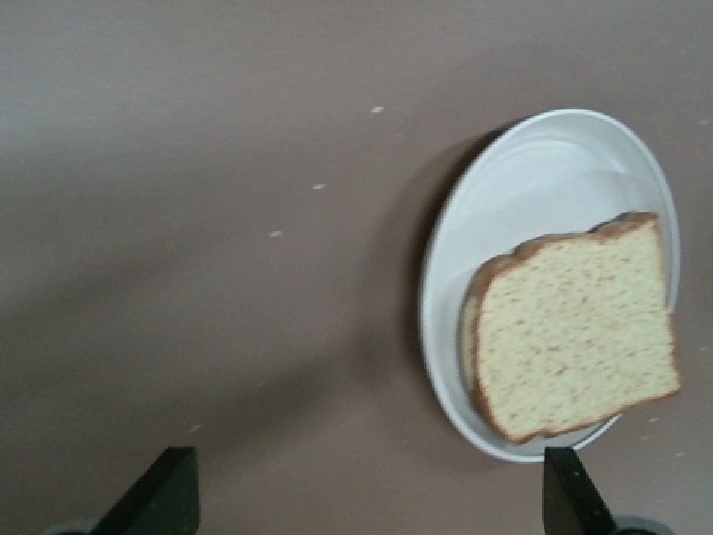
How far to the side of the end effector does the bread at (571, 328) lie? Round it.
Right by 10 centimeters

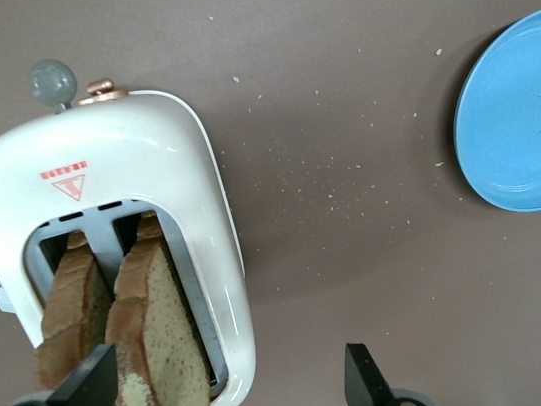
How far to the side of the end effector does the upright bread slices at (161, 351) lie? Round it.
Left by 3 centimeters

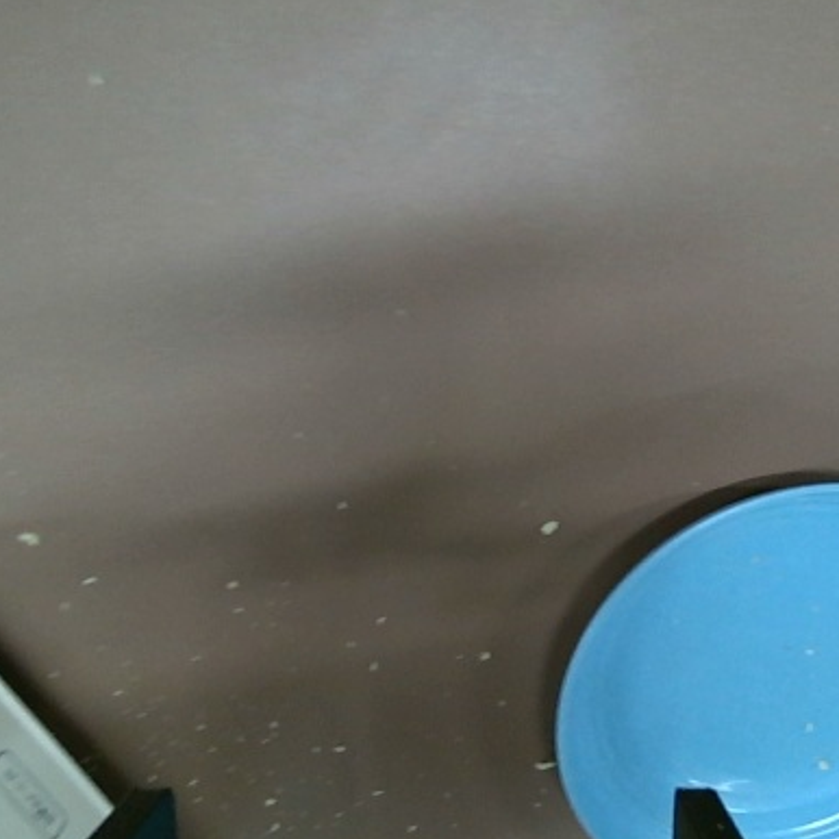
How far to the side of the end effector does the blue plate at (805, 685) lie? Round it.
Right by 15 centimeters

